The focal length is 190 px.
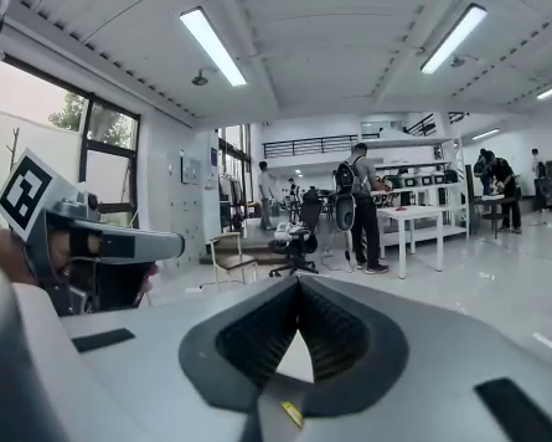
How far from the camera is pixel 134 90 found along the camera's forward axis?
2.080m

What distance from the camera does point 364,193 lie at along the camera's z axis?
2.139m

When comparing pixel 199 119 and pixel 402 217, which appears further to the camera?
pixel 199 119

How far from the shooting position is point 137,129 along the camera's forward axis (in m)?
2.649

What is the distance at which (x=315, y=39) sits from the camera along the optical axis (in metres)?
1.579

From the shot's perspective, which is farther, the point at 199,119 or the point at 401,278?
the point at 199,119

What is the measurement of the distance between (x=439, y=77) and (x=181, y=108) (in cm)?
499.3

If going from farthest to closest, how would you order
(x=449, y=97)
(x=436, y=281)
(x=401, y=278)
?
1. (x=449, y=97)
2. (x=401, y=278)
3. (x=436, y=281)

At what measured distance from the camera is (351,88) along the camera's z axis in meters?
2.700

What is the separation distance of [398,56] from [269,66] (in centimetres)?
188.7

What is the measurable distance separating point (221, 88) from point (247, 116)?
0.887 m

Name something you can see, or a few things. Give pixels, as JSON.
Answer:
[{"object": "white box", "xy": [293, 359]}]

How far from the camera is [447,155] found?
256.6cm

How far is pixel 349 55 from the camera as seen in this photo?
5.982 ft

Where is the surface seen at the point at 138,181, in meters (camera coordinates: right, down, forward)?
(-2.337, -0.570, 2.783)

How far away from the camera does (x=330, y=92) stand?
9.460ft

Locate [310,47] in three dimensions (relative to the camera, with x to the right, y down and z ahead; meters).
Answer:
(0.397, -2.178, 1.727)

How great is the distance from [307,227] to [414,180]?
80.63 inches
